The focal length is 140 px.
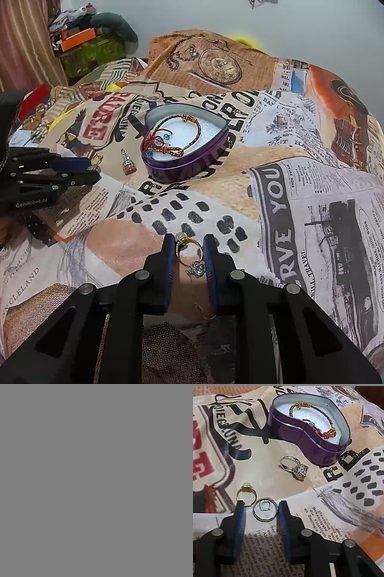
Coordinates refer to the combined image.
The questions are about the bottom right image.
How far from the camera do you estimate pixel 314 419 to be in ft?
0.548

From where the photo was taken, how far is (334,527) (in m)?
0.130

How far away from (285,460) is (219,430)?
84 mm

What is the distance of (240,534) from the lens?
0.086 m

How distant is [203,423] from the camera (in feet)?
0.449

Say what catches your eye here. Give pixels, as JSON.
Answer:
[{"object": "gold ring", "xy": [246, 494]}, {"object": "silver band", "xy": [263, 512]}, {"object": "stone ring", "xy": [294, 466]}]

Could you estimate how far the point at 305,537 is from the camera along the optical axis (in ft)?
0.261

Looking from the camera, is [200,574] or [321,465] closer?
[200,574]

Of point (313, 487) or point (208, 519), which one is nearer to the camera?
point (208, 519)

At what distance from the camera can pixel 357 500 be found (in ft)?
0.443

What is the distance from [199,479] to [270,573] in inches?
4.06

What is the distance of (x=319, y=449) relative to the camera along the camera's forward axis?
14.8cm

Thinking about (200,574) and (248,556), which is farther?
(248,556)

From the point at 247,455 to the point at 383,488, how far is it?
145 mm

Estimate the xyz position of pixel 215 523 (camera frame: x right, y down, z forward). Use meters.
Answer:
(-0.058, 0.035, 0.103)

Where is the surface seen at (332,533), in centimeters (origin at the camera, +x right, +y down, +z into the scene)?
(4.3, 4.9, 12.5)

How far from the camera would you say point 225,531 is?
3.09 inches

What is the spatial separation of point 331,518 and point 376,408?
14.21 inches
